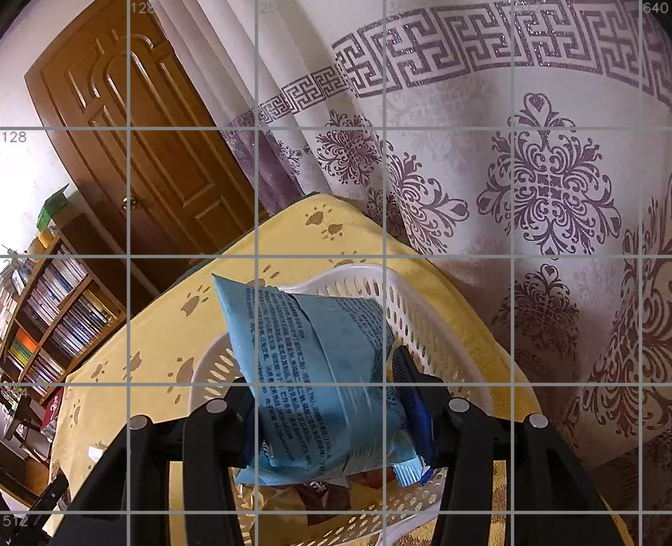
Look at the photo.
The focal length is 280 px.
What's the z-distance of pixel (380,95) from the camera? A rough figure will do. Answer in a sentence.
That's 163 millimetres.

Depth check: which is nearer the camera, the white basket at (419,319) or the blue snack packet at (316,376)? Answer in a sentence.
It's the blue snack packet.

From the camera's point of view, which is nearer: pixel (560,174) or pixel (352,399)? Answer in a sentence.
I'd say pixel (352,399).

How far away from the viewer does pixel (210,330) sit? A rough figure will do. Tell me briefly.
334 millimetres.

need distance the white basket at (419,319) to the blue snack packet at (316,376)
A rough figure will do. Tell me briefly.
roughly 83 millimetres

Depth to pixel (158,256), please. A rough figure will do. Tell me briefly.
Looks like 1237 millimetres.

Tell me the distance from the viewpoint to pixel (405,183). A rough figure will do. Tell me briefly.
215 millimetres.

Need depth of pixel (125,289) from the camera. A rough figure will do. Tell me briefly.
About 1087 millimetres from the camera.

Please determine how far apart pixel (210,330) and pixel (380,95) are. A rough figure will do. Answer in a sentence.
That's roughly 328 millimetres.

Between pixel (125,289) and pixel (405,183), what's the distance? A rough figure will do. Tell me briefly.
About 1417 millimetres apart.

